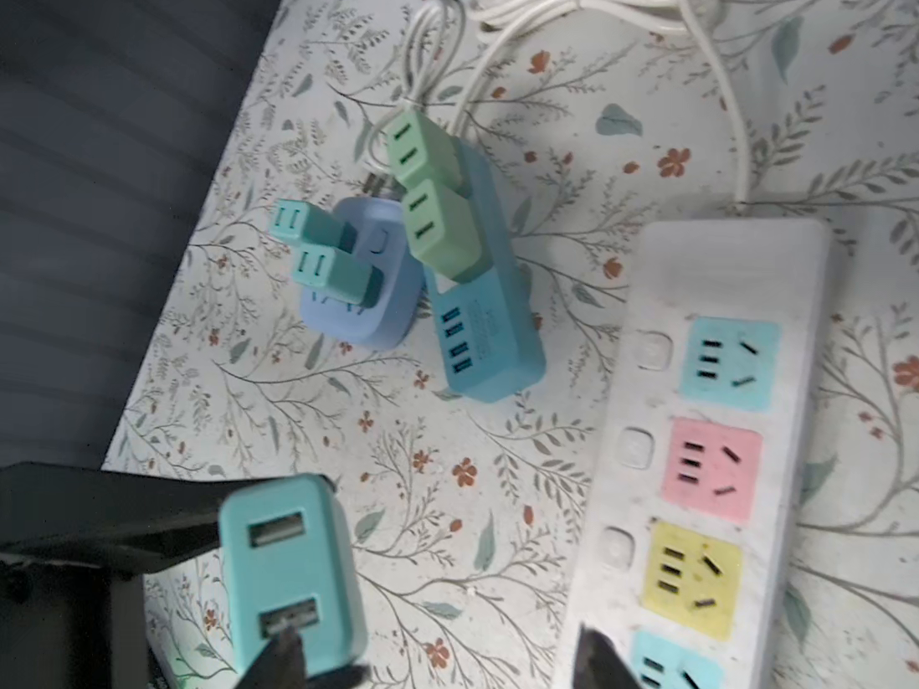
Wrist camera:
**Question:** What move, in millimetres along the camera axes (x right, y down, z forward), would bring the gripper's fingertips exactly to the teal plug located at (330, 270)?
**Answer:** (-65, -90, 250)

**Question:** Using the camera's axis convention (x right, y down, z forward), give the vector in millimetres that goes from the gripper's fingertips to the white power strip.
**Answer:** (104, 18, 137)

